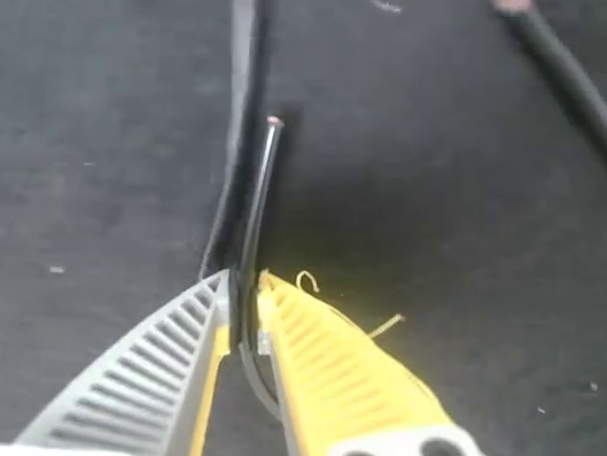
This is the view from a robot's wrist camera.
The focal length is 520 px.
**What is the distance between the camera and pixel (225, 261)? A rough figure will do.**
Approx. 12 cm.

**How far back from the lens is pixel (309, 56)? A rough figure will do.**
Approx. 10 cm.

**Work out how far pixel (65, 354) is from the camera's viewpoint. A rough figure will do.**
Approx. 13 cm.

